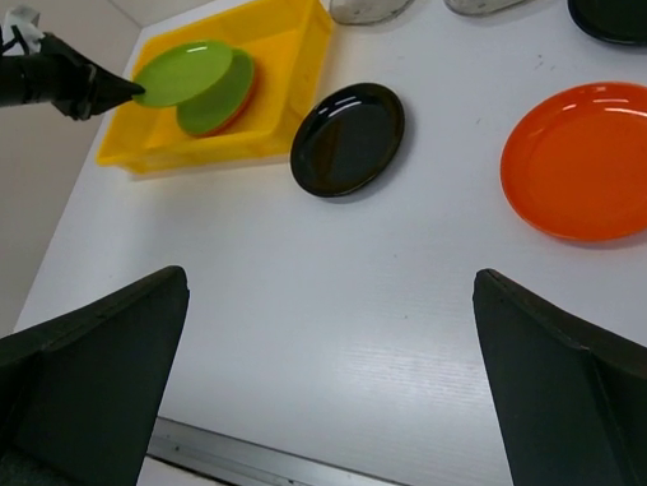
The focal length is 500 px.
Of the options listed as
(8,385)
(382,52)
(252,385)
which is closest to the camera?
(8,385)

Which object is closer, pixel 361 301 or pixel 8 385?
pixel 8 385

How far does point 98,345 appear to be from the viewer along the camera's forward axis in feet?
0.333

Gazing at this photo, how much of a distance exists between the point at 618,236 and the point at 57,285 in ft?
2.604

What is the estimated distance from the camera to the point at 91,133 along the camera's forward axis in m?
0.949

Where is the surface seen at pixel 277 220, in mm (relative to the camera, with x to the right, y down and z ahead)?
(-55, -28, 600)

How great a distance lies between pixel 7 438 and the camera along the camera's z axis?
2.99 inches

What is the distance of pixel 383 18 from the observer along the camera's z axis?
2.034ft

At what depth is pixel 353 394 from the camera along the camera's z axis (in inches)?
18.26

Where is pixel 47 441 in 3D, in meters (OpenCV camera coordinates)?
(-0.046, 0.033, 0.086)

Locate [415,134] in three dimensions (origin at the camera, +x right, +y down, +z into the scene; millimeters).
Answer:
(100, -117, 532)

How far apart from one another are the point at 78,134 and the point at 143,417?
935mm

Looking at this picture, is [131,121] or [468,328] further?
[131,121]

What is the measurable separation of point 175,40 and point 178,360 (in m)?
0.524

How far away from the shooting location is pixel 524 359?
10.6 cm

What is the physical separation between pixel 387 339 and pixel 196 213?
0.347 metres

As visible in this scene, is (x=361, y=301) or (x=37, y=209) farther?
(x=37, y=209)

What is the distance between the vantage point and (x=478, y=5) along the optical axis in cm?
54.7

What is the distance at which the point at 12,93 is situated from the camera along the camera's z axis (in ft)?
1.824

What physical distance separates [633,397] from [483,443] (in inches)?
14.13

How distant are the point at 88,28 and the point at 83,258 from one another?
0.456 meters

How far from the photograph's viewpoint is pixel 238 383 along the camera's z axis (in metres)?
0.543

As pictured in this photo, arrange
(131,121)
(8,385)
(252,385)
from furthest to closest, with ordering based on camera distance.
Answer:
1. (131,121)
2. (252,385)
3. (8,385)
